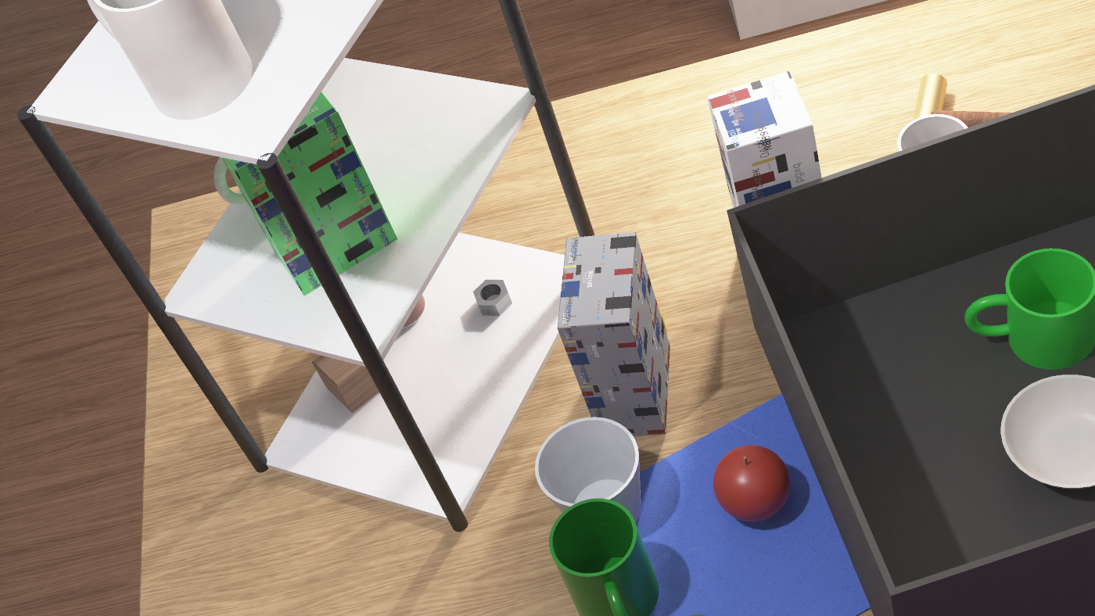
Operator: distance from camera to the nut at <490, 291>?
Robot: The camera is 1.70 metres from the nut at <490, 291>.
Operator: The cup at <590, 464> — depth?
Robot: 1.53 metres.
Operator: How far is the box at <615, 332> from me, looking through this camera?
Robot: Around 1.45 metres.
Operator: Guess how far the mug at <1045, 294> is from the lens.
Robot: Around 1.54 metres.
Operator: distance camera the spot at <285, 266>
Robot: Somewhere near 1.44 metres.
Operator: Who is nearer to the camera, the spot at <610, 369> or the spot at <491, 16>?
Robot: the spot at <610, 369>
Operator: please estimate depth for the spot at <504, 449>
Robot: About 1.60 metres.
